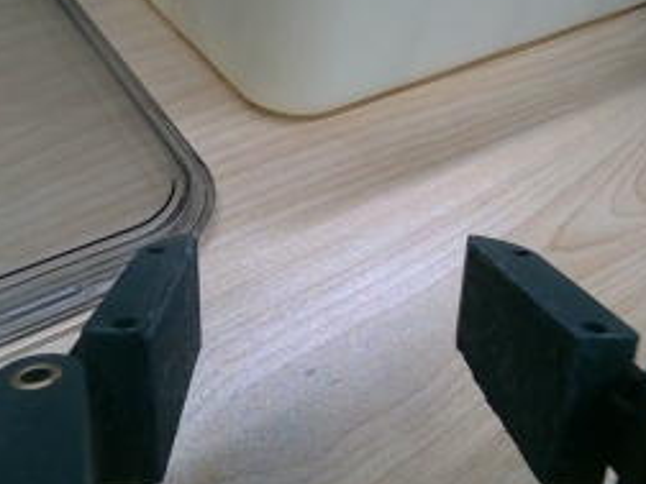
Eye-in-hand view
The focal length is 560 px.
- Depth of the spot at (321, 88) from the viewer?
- 18.7 centimeters.
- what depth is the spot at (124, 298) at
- 7.5 centimeters.
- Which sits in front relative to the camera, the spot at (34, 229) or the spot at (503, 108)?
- The spot at (34, 229).
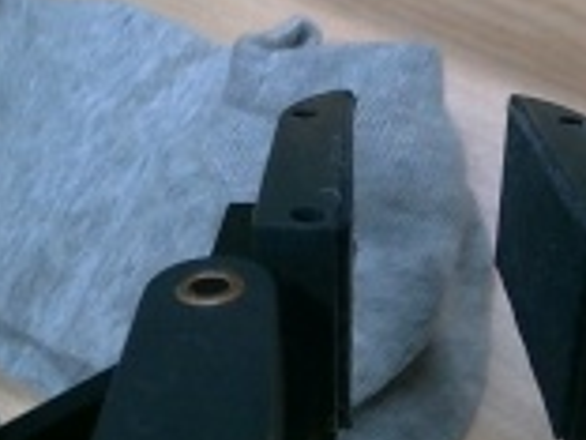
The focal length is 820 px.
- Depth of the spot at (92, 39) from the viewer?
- 18.7 centimeters.
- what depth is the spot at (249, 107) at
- 16.6 centimeters.
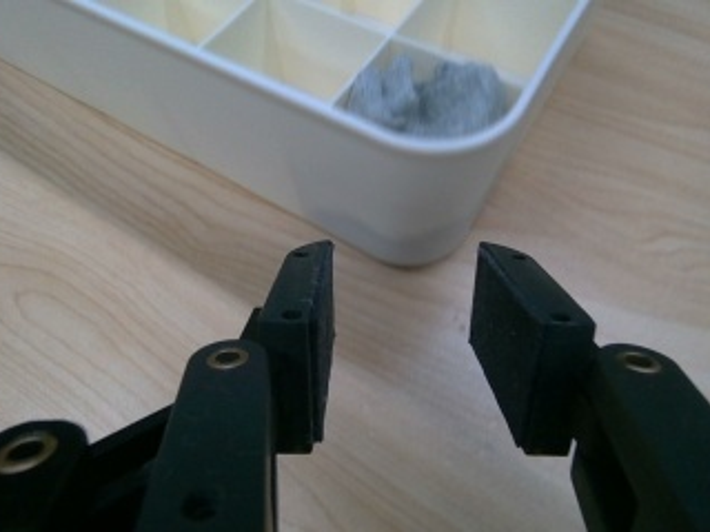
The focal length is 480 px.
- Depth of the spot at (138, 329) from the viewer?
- 17.9 centimeters.
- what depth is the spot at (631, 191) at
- 20.0 centimeters.
